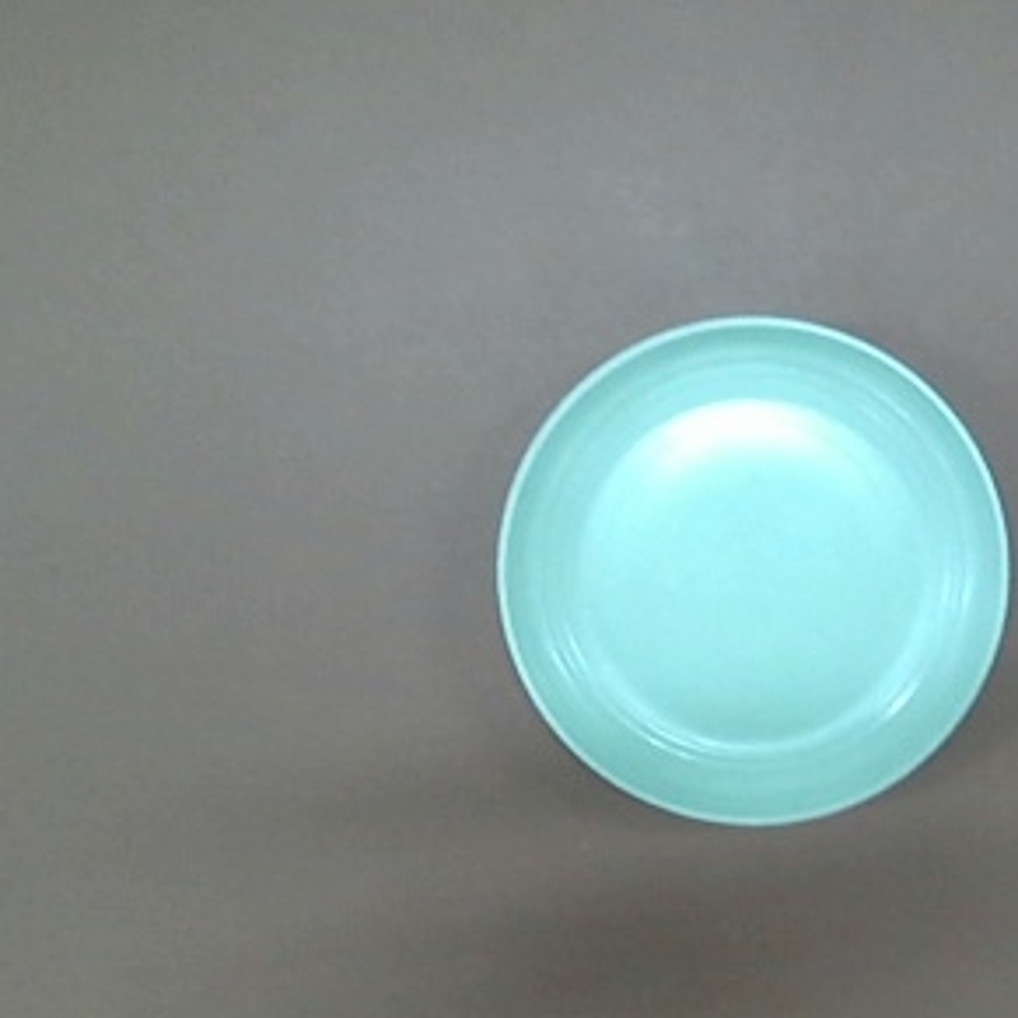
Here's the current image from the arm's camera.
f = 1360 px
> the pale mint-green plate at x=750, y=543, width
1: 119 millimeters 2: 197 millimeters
2: 197 millimeters
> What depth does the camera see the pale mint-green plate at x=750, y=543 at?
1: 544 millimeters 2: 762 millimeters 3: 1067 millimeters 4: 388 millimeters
1: 544 millimeters
